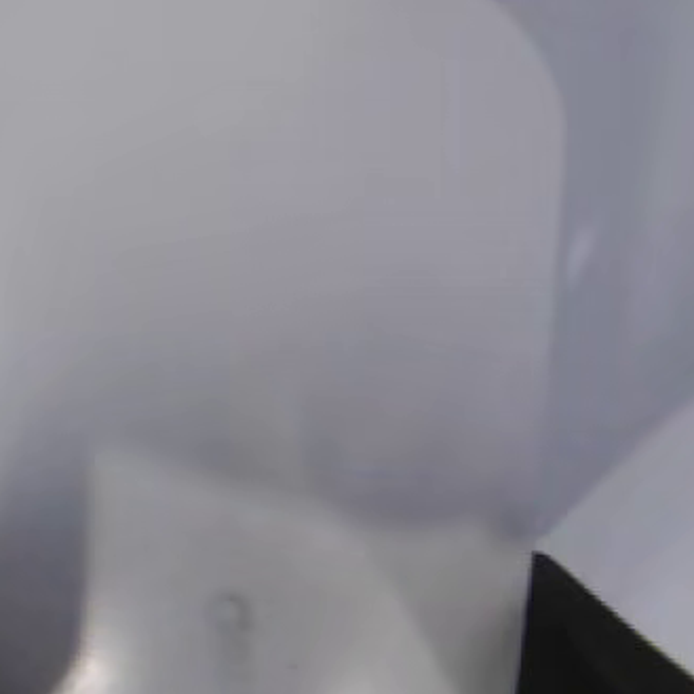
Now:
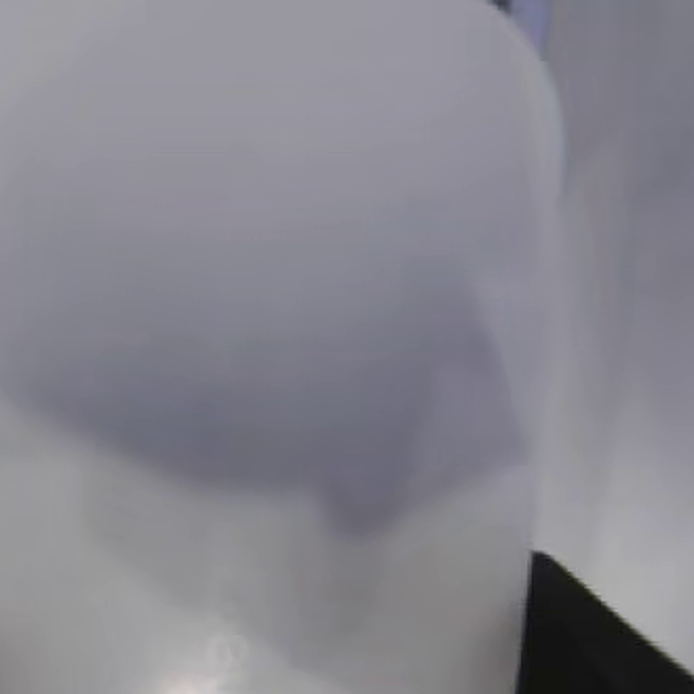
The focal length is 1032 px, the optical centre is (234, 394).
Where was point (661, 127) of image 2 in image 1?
out of view
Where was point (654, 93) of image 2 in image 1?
out of view
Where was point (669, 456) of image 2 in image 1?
out of view
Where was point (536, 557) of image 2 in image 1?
on the gripper
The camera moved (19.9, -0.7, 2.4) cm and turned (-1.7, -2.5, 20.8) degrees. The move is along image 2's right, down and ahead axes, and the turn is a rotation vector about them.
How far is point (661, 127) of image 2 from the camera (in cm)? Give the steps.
Match in image 1: out of view, so can't triangulate
Depth by eye ≈ 14.5 cm
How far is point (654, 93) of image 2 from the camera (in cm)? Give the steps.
Match in image 1: out of view, so can't triangulate
Depth by eye ≈ 14.3 cm
